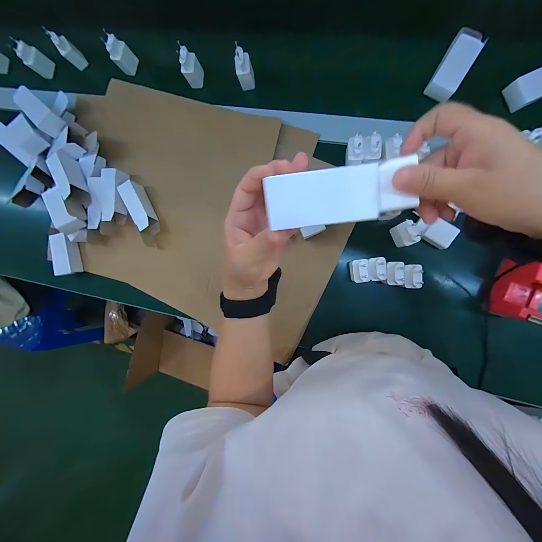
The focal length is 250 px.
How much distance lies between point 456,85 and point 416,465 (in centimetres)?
55.7

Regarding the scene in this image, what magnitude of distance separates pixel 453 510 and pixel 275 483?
0.324ft

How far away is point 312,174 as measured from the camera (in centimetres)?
19.9

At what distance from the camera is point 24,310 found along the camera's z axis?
82.3cm

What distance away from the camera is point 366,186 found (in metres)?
0.198

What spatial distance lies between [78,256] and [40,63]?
45.1 cm

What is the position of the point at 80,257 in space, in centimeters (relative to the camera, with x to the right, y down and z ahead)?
(-42.8, -3.1, 55.4)

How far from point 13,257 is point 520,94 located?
1463 mm

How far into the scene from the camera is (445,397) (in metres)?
0.192

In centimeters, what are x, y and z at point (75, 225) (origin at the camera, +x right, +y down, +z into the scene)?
(-39.3, -9.2, 49.7)

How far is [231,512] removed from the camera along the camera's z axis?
0.150 meters

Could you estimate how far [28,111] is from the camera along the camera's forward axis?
505 mm

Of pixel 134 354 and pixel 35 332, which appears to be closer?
pixel 134 354

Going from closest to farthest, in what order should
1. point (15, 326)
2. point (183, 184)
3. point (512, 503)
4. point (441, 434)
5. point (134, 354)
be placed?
point (512, 503)
point (441, 434)
point (183, 184)
point (134, 354)
point (15, 326)

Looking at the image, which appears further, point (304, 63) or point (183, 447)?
point (304, 63)

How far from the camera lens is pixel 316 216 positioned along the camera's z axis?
0.684 ft

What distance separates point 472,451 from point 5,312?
3.782ft

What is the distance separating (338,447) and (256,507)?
0.062 metres

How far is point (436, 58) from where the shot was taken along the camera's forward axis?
0.443m

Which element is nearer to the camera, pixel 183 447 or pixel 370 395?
pixel 370 395

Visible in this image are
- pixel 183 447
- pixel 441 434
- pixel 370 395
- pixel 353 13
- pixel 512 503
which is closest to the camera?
pixel 512 503

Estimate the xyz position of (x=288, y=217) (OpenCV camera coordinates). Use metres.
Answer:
(0.014, -0.045, 0.205)

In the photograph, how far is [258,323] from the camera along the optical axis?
309 millimetres
